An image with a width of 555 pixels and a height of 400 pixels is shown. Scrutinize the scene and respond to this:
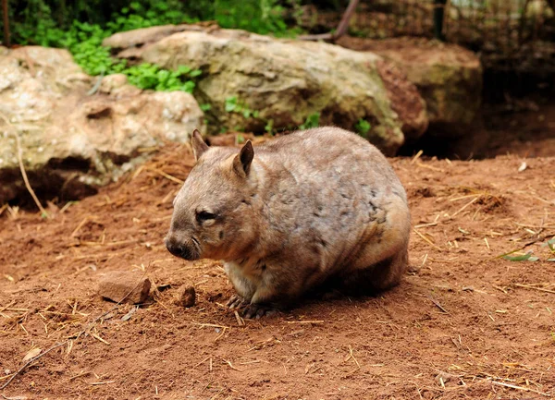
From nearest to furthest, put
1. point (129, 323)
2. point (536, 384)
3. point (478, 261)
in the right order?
point (536, 384) < point (129, 323) < point (478, 261)

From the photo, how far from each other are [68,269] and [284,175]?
7.19ft

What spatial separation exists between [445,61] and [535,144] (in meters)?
1.81

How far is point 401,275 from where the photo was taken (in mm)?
4820

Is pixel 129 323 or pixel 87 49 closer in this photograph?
pixel 129 323

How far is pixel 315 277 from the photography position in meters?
4.36

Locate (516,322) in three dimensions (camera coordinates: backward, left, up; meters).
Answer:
(-4.23, -1.38, -0.71)

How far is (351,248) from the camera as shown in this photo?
4.45 metres

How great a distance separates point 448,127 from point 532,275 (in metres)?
5.78

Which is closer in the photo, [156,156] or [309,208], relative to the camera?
[309,208]

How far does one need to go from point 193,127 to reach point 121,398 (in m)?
4.34

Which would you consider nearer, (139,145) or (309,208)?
(309,208)

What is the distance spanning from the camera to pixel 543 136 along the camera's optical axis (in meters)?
10.9

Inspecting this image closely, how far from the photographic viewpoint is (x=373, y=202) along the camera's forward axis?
4555 mm

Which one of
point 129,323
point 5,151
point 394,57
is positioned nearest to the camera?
point 129,323

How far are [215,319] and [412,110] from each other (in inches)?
220

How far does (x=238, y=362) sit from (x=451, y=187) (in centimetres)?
332

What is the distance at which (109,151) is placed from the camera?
7.18m

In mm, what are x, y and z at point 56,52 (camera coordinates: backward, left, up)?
(-7977, 2411, 1617)

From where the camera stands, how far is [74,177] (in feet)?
23.4

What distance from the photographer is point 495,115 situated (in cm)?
1179

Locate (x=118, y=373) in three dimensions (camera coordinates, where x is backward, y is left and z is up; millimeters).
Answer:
(-3693, 803, -880)

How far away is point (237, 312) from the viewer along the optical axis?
4410mm
